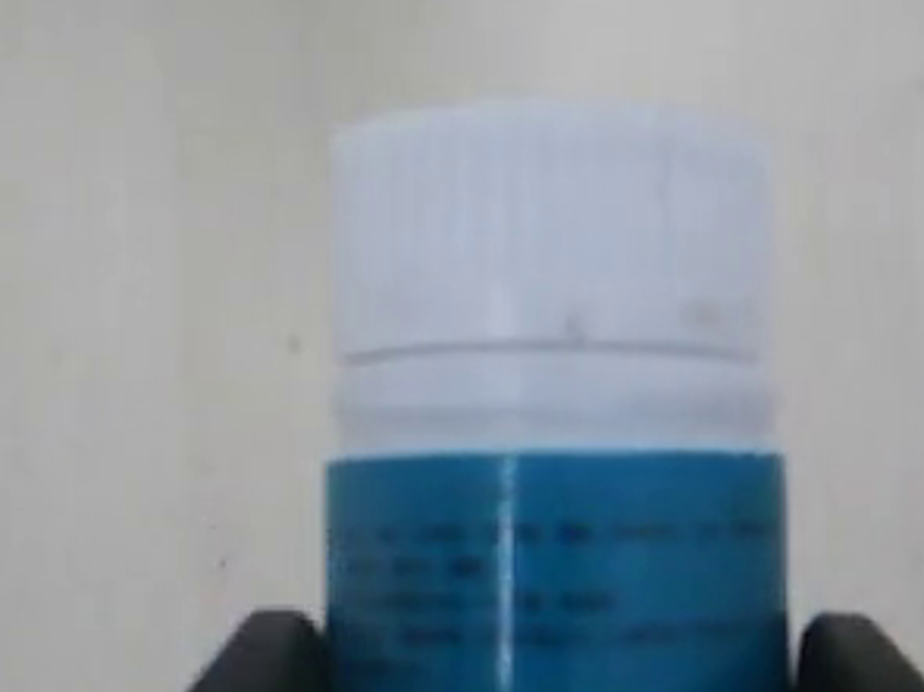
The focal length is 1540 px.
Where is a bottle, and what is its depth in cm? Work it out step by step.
Location: (549, 565)
Endpoints: (327, 615), (784, 615)
Size in pixels = 784 − 327 = 457 px
Actual size ≈ 3.2 cm
Depth = focal length × actual size ÷ size in pixels = 1540 × 3.2 ÷ 457 = 10.8 cm
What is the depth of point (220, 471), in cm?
16.5
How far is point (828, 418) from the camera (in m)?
0.208
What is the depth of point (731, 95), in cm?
20.8
